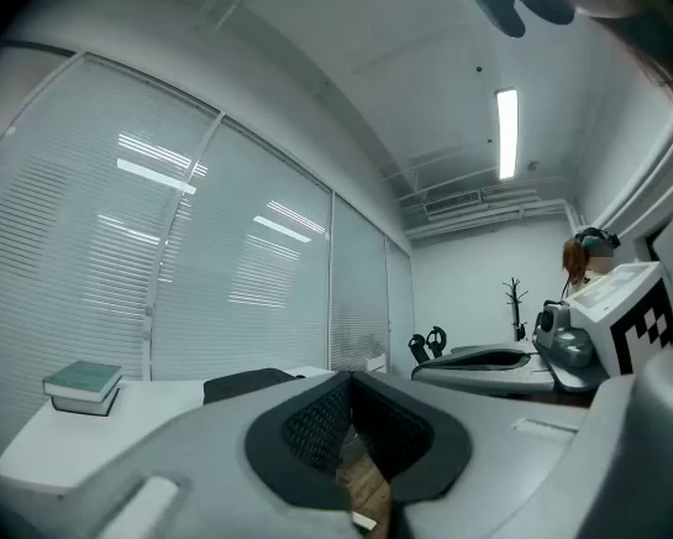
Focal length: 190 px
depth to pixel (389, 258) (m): 2.61
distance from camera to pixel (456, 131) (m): 1.99
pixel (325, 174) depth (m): 1.73
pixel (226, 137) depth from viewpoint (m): 0.97
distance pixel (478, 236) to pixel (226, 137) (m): 3.86
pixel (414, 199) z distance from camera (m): 3.33
